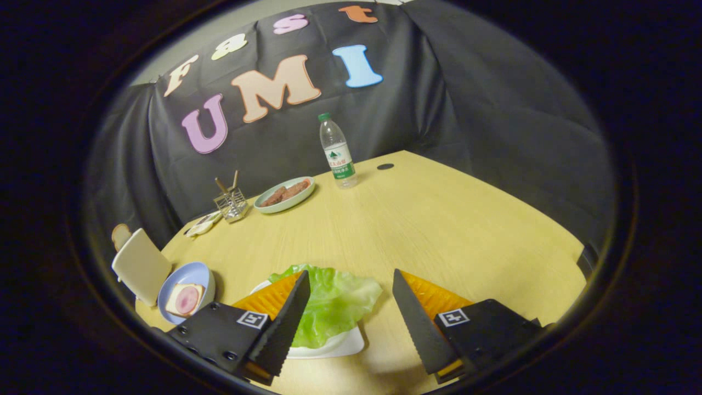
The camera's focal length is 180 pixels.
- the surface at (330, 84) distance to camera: 64.0 cm
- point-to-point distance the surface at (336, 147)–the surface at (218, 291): 46.5 cm
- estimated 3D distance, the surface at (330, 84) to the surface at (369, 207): 70.3 cm
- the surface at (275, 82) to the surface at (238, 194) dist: 61.4 cm
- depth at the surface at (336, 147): 44.2 cm
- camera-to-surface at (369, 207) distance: 37.4 cm
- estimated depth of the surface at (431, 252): 21.5 cm
